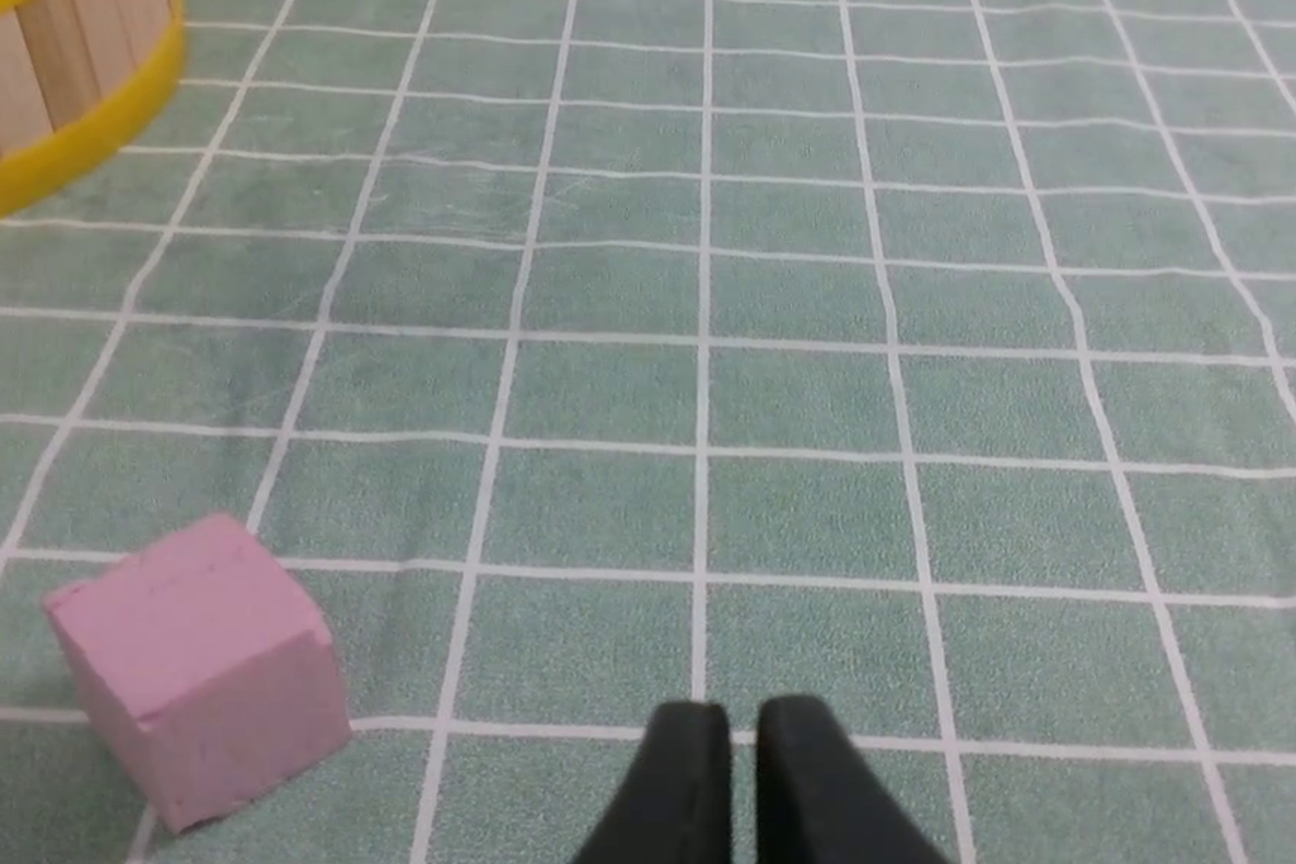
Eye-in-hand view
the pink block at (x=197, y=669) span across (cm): 4.4
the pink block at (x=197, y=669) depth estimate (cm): 22.2
